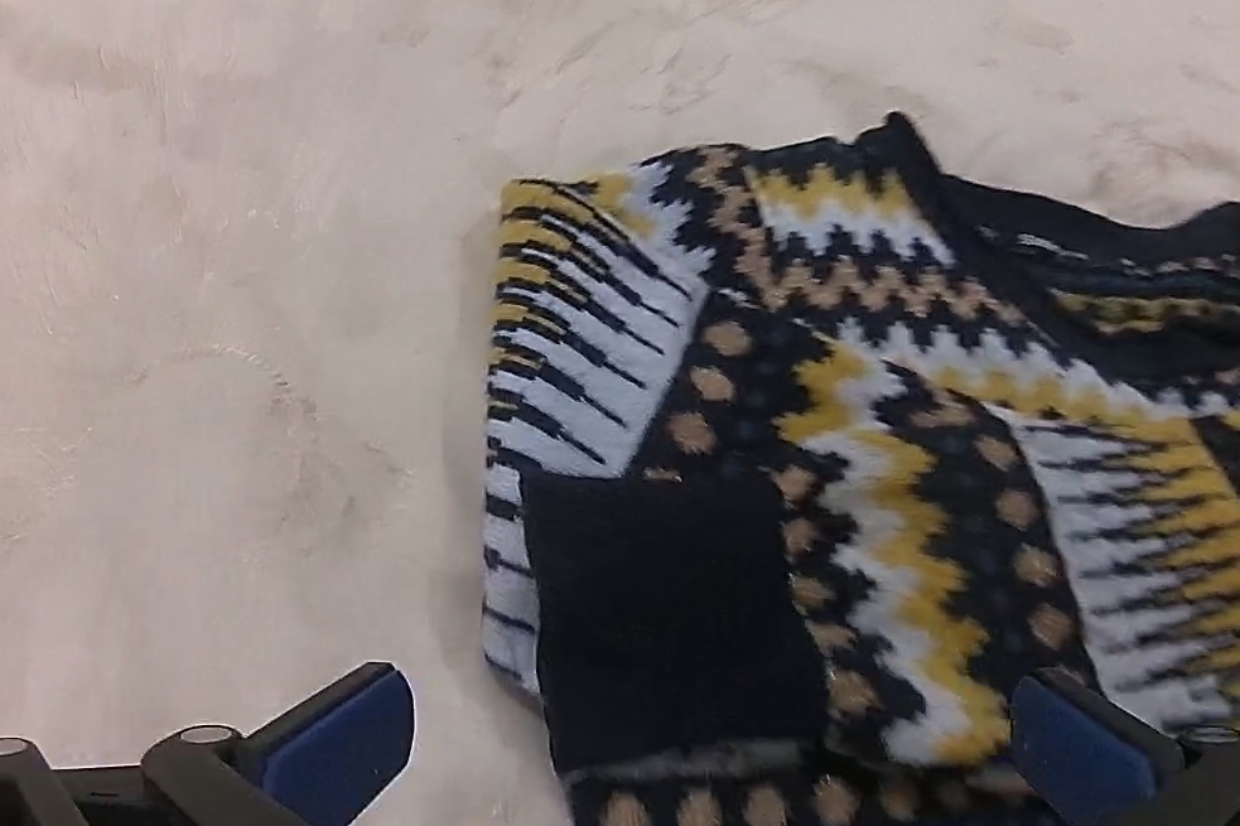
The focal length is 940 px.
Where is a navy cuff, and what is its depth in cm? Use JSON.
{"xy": [675, 604], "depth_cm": 22.2}
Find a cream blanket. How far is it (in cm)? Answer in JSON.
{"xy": [220, 186], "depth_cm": 25.3}
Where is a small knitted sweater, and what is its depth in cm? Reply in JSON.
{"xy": [976, 477], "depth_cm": 26.6}
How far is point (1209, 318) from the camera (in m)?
0.34
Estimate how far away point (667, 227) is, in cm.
29.1
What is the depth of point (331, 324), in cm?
24.4
